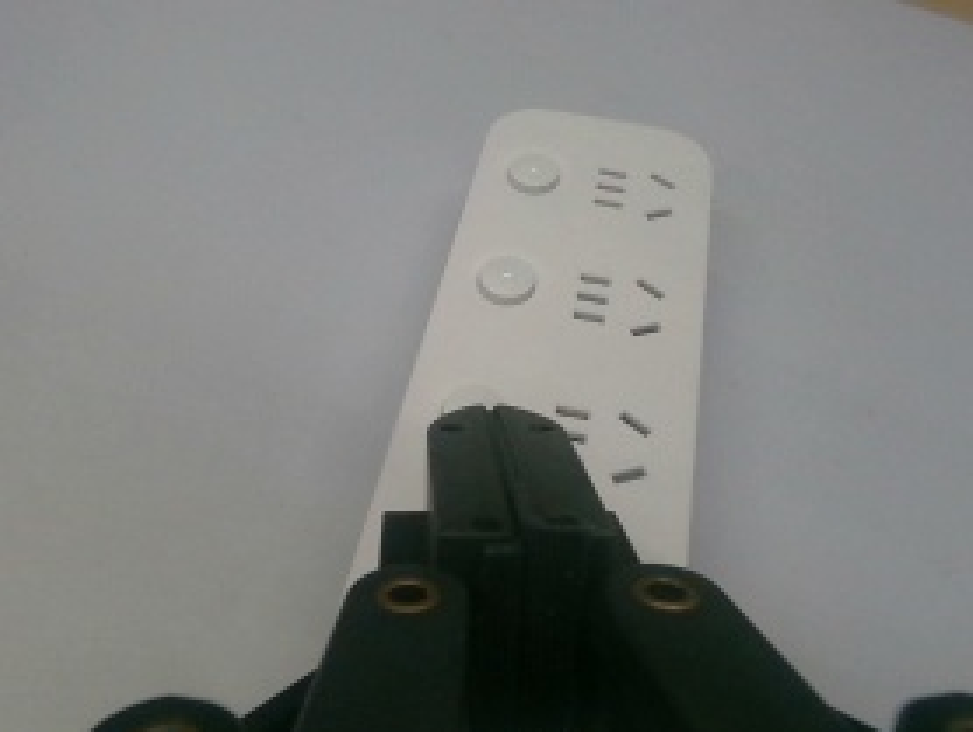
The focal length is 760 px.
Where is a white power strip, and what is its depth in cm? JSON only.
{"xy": [568, 313], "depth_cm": 20.3}
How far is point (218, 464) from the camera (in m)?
0.21
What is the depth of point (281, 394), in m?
0.22
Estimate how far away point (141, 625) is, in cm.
18.2
